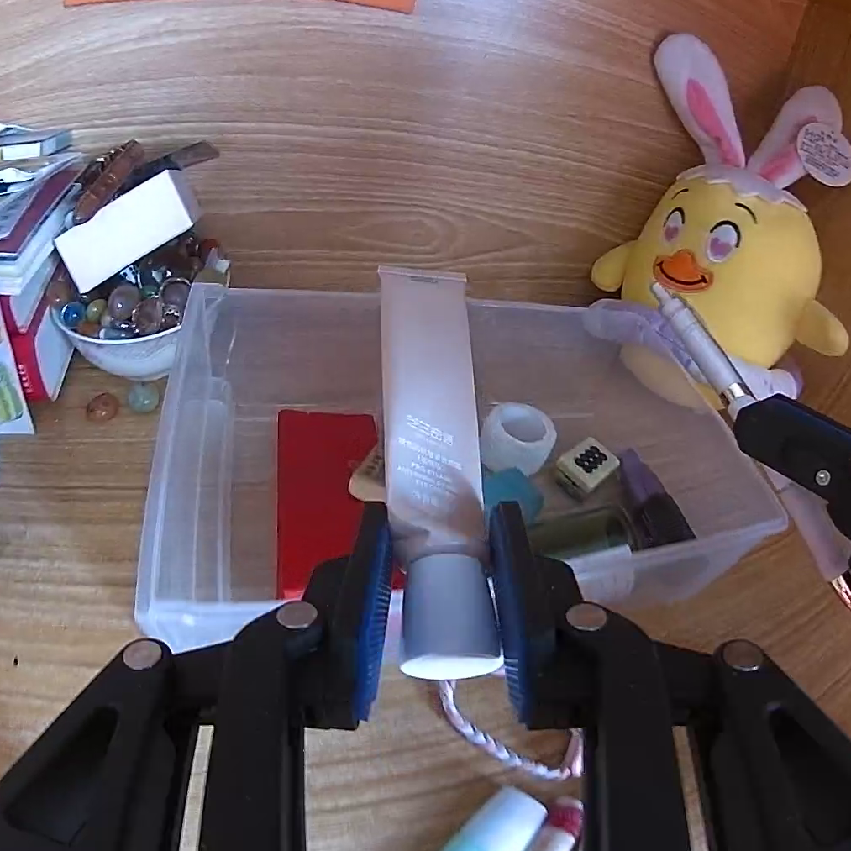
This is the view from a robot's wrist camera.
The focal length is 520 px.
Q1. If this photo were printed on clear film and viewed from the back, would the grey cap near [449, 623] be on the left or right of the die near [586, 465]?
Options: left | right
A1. right

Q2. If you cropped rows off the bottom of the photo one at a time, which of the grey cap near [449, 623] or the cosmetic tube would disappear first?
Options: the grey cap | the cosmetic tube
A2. the grey cap

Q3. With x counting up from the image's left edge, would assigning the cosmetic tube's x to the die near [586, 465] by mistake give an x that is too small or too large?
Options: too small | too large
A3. too small

